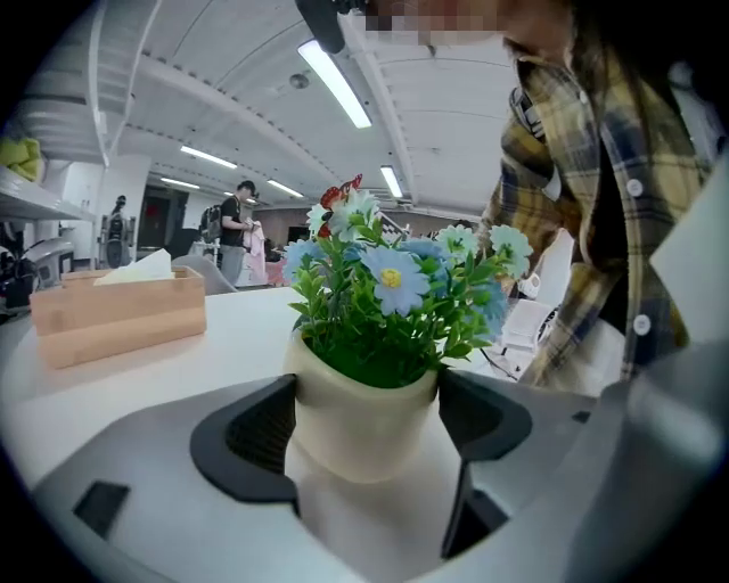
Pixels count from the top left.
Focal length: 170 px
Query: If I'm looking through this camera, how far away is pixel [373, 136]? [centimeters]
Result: about 217.6 centimeters
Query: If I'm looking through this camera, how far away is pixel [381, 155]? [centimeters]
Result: about 269.1 centimeters
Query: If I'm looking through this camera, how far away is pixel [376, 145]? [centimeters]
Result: about 239.8 centimeters
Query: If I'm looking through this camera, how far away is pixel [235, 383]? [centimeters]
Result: about 13.3 centimeters
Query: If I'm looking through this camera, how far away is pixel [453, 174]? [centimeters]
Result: about 274.8 centimeters
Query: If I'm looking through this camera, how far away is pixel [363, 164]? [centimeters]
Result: about 309.1 centimeters
